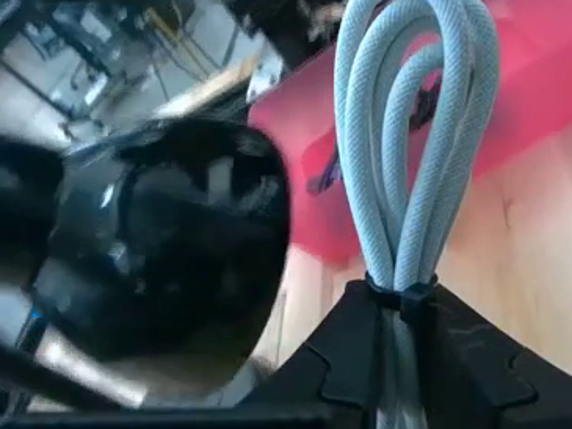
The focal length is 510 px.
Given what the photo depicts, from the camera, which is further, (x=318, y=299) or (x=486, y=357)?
(x=318, y=299)

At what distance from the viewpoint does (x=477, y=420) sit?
0.194ft

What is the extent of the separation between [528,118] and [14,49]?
4.740 meters

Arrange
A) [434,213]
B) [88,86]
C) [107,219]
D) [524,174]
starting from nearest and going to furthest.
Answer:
[434,213] < [107,219] < [524,174] < [88,86]

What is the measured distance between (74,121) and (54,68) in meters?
0.491

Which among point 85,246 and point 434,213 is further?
point 85,246

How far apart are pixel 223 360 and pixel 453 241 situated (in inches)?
7.14

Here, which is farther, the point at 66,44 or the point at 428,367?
the point at 66,44

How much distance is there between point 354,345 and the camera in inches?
2.89

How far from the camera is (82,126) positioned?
14.007 feet

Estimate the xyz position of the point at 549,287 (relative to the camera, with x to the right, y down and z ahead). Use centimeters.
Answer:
(14.3, 4.0, 25.9)

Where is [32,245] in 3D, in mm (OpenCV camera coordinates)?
(-86, 11, 186)

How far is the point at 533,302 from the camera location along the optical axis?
26.0cm

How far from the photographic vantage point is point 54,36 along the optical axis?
14.290 feet

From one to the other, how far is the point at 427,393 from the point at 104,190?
0.143 m

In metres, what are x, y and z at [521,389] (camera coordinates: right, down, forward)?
(0.029, 0.021, 0.059)

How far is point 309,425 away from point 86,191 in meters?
0.173

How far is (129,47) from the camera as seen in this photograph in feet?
14.660

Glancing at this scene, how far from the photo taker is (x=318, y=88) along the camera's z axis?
489 millimetres

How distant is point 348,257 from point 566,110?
7.04 inches

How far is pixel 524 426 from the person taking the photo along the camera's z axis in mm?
47

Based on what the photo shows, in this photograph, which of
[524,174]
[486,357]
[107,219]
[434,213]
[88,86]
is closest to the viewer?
[486,357]

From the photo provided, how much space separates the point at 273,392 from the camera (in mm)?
62
